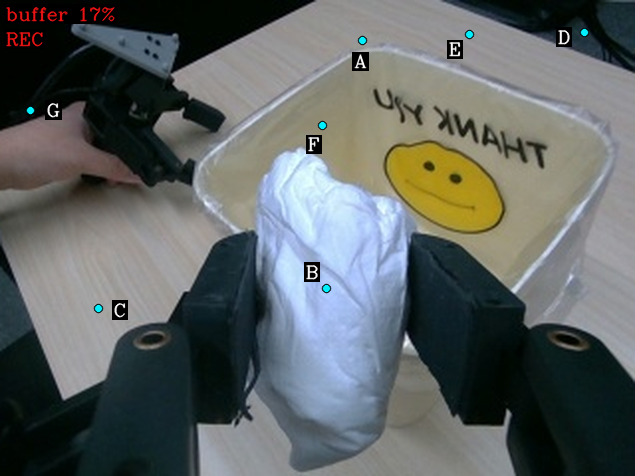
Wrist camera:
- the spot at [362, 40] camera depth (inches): 21
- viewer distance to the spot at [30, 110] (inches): 14
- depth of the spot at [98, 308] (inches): 13
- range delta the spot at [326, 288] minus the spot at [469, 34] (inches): -17
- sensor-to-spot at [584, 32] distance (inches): 63
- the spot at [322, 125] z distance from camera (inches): 11
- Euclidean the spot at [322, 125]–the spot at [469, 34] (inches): 14
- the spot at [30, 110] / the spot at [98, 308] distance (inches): 7
